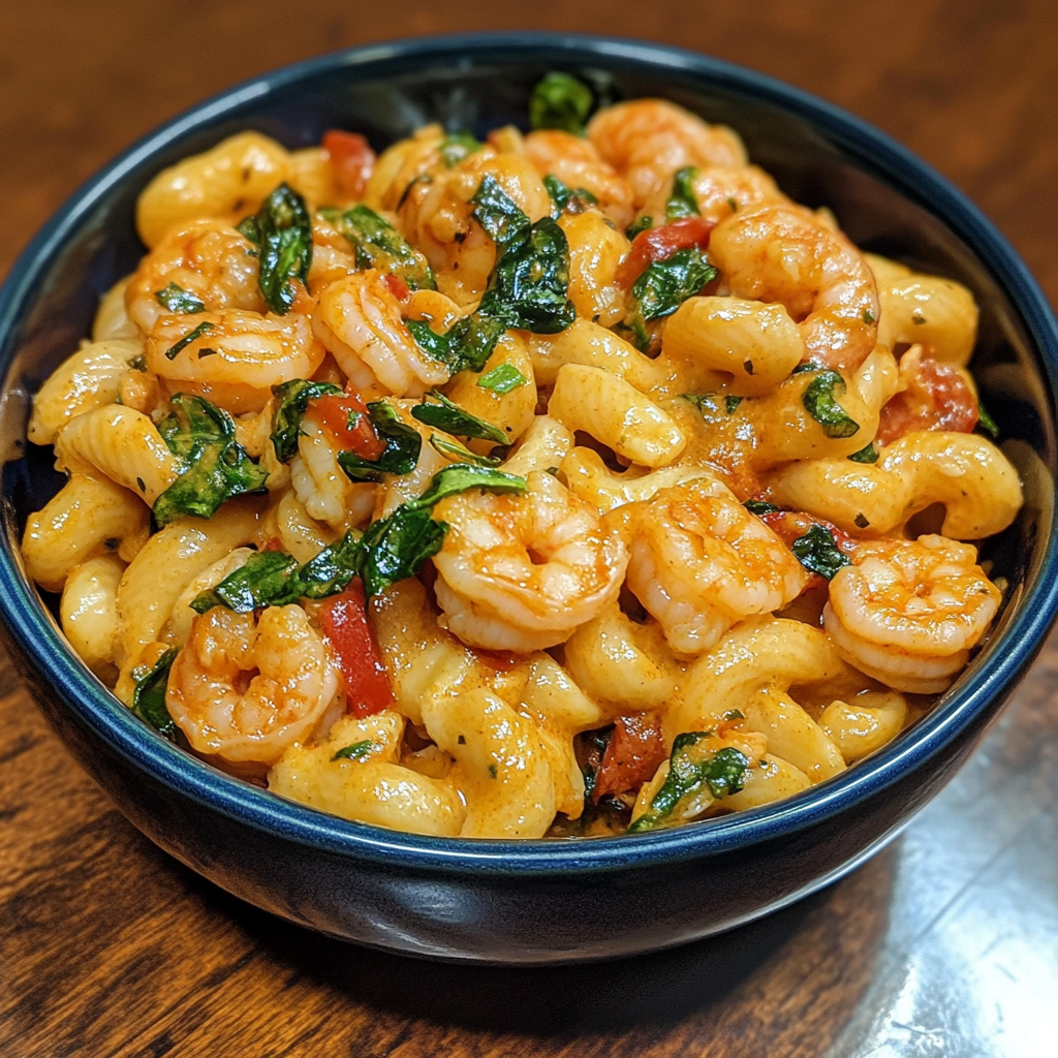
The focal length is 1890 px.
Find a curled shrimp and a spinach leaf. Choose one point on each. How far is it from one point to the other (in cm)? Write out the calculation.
Curled shrimp: pixel (525, 566), depth ≈ 28.6 cm
Spinach leaf: pixel (419, 527), depth ≈ 29.1 cm
Difference in the image plane ≈ 1.7 cm
Depth difference = 29.1 − 28.6 = 0.5 cm
Distance = √(difference in the image plane² + depth difference²) = √(1.7² + 0.5²) = 1.8 cm
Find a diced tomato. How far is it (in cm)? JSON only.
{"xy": [355, 651], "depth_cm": 29.7}
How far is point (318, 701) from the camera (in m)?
0.290
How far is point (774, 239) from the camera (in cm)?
32.5
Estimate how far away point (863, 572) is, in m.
0.307
